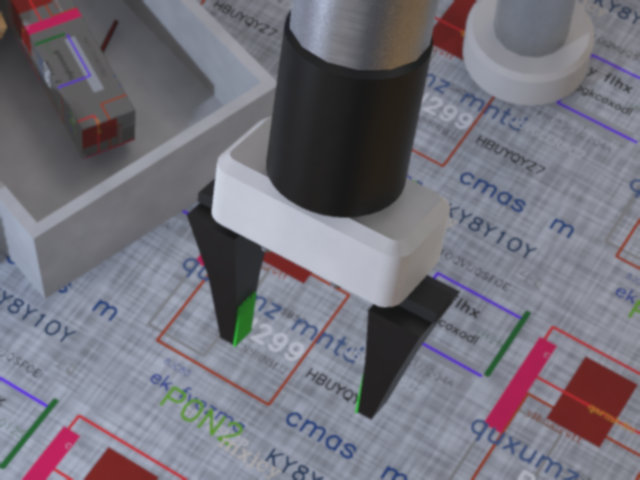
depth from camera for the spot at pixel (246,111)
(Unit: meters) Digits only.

1.24

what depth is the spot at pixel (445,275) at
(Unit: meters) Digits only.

1.26

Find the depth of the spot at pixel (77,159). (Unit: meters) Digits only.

1.30

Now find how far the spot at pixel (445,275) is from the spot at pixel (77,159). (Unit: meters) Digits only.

0.27

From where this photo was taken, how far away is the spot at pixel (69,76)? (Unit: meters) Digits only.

1.27

